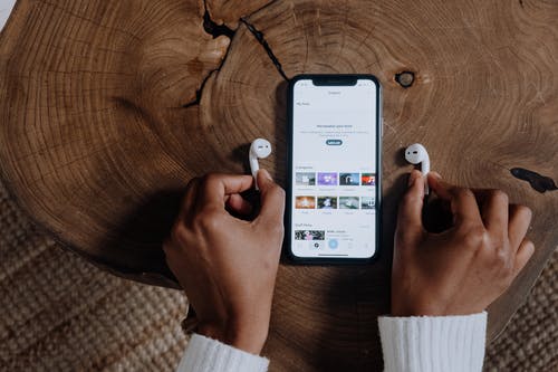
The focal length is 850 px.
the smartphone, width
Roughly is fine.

7 centimeters

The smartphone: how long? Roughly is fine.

14 centimeters

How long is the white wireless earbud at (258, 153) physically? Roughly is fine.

4 centimeters

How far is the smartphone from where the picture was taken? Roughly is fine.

64 centimeters

